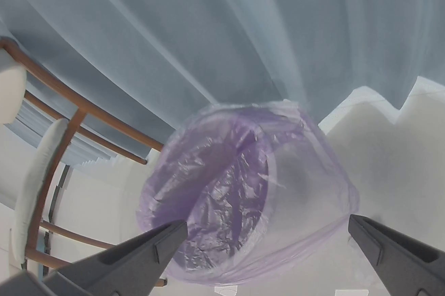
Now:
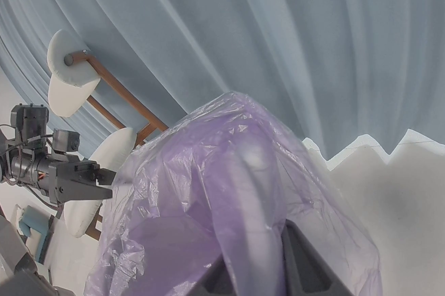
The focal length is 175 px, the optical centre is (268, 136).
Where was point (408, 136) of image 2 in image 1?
[419, 86]
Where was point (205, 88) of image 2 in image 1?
[134, 47]
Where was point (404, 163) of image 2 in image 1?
[418, 120]
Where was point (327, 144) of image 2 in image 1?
[312, 99]
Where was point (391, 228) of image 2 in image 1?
[412, 211]
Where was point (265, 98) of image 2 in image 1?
[211, 41]
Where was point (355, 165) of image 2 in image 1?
[353, 127]
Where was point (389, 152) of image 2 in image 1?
[398, 105]
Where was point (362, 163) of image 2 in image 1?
[362, 124]
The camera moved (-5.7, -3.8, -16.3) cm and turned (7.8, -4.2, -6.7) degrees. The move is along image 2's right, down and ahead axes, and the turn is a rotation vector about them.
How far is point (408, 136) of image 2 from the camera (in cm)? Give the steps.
In image 1: (419, 86)
Lens distortion: too large to triangulate
Estimated depth ≈ 50.4 cm
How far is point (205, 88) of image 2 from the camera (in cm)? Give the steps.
In image 1: (134, 47)
Lens distortion: too large to triangulate
Estimated depth ≈ 51.5 cm
